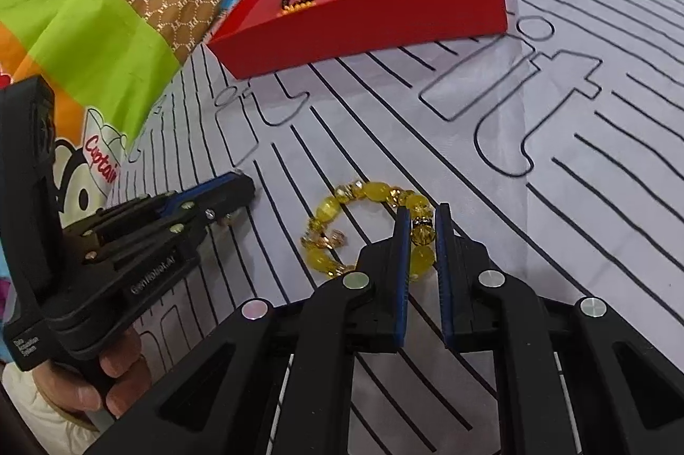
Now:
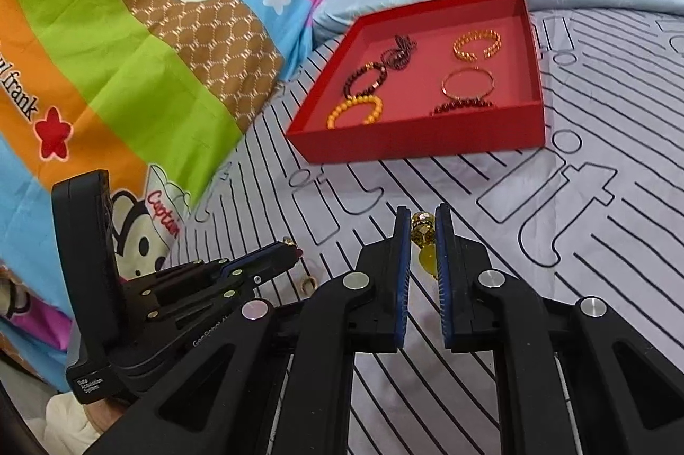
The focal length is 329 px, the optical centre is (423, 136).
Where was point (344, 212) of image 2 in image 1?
[264, 125]
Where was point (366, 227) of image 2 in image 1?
[287, 139]
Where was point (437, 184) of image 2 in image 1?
[371, 81]
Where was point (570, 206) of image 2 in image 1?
[543, 99]
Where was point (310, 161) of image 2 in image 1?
[237, 76]
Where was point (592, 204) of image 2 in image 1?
[572, 97]
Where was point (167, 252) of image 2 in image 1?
[105, 202]
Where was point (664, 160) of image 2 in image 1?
[659, 53]
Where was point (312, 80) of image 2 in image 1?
hidden
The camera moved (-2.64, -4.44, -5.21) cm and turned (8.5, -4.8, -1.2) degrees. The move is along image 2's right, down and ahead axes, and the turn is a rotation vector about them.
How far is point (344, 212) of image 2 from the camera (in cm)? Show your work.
Same point in image 1: (264, 125)
Lens distortion: too large to triangulate
Depth ≈ 27.8 cm
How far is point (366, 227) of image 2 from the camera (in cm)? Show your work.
Same point in image 1: (287, 139)
Lens distortion: too large to triangulate
Depth ≈ 26.1 cm
